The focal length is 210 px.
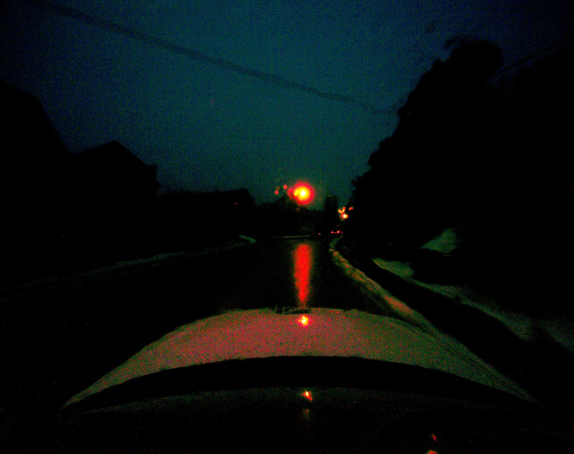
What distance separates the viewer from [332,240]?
87.5ft

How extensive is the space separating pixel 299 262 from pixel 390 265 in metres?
3.76

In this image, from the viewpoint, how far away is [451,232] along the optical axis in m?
4.66

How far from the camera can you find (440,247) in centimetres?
575

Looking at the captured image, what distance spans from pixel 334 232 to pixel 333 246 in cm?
3077

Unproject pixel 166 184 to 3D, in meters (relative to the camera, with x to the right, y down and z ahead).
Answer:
(-7.38, -2.43, 12.72)

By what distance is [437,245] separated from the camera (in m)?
5.90

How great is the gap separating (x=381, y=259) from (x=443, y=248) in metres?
3.82

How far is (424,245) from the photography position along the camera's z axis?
20.9ft

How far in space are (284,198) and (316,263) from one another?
145 ft

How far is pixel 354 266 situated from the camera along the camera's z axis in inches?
319

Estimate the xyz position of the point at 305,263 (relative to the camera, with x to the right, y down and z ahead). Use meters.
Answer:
(0.65, 1.64, 9.39)

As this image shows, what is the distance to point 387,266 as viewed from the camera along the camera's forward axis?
27.1 ft

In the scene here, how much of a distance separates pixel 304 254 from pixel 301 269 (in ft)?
15.9

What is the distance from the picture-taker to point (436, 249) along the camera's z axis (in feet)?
18.9

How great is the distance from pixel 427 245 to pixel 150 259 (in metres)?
10.9

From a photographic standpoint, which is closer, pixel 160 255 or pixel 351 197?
pixel 160 255

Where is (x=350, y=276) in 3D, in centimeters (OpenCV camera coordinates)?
(181, 155, 660)

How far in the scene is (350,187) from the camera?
11.0 metres
